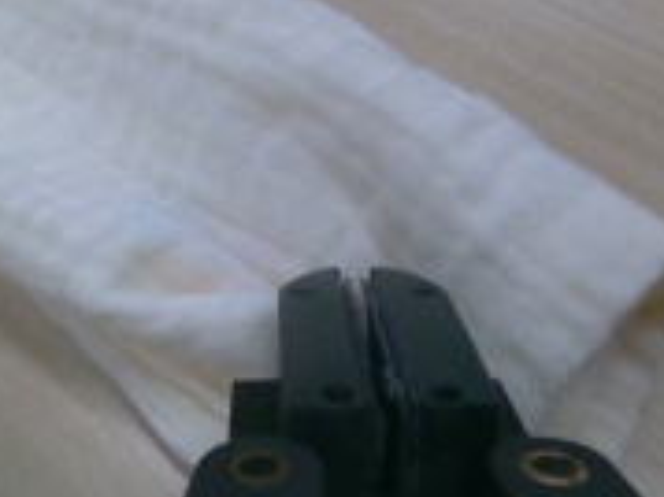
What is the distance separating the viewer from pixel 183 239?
110mm

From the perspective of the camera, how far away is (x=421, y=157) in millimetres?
113

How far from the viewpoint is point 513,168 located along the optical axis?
0.364 feet

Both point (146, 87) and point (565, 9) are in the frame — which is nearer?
point (146, 87)

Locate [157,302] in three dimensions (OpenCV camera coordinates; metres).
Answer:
(-0.022, 0.007, 0.099)

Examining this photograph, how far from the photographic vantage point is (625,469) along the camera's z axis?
0.107 m

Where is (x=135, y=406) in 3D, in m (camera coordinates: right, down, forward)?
(-0.024, 0.019, 0.096)

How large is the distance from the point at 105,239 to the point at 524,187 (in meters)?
0.056

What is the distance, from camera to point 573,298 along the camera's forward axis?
3.90 inches

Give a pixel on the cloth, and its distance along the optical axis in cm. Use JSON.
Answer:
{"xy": [57, 87], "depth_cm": 13.7}

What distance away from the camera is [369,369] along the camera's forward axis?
0.081 m

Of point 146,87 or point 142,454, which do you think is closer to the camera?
point 142,454

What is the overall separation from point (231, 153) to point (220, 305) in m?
0.031

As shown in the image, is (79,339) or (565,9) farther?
(565,9)

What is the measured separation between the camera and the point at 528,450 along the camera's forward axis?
2.82 inches

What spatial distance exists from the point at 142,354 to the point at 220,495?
3.7 centimetres

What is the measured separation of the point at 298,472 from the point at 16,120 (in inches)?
3.50

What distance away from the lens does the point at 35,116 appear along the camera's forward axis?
0.429ft
